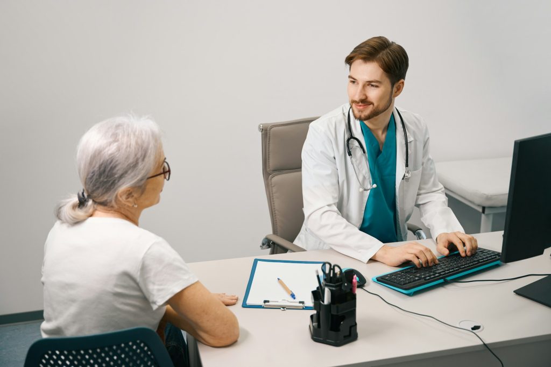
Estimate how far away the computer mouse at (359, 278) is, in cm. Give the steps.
Opposite edges: (345, 267), (363, 287)
Real size across the view ≈ 7.6 cm
Size in the image = √((363 - 345)² + (287 - 267)²) = 27 px
Focal length ≈ 500 px
Distance from the camera = focal length × real size / size in the image = 500 × 7.6 / 27 = 140.7 cm
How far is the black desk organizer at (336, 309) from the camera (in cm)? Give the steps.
Opposite edges: (333, 264), (333, 346)
Real size across the view ≈ 19.4 cm
Size in the image = 346 - 264 = 82 px
Distance from the camera = focal length × real size / size in the image = 500 × 19.4 / 82 = 118.3 cm
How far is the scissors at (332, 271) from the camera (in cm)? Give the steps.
Opposite edges: (321, 272), (343, 272)
Real size across the view ≈ 5.3 cm
Size in the image = 343 - 321 = 22 px
Distance from the camera = focal length × real size / size in the image = 500 × 5.3 / 22 = 120.5 cm
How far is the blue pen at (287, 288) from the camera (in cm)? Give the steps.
Opposite edges: (277, 278), (295, 299)
Real size across the view ≈ 7.9 cm
Size in the image = √((295 - 277)² + (299 - 278)²) = 28 px
Distance from the camera = focal length × real size / size in the image = 500 × 7.9 / 28 = 141.1 cm
